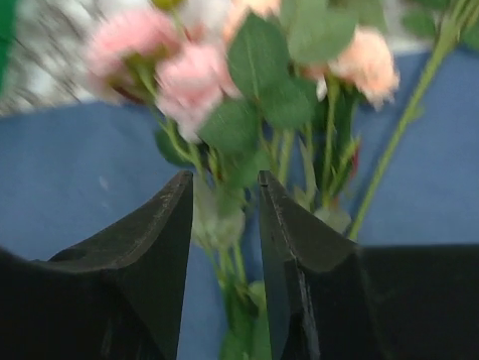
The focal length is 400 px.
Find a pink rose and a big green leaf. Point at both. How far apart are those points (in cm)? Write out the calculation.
Pink rose: at (193, 80), depth ≈ 24.2 cm
Big green leaf: at (231, 126), depth ≈ 22.7 cm
Offset in the image plane ≈ 3.7 cm
Depth offset = 24.2 − 22.7 = 1.5 cm
Total distance = √(offset in the image plane² + depth offset²) = √(3.7² + 1.5²) = 4.0 cm
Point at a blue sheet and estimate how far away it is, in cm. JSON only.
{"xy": [32, 184], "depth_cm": 31.8}
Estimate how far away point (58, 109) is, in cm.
32.6
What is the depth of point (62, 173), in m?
0.315
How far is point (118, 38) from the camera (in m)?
0.256
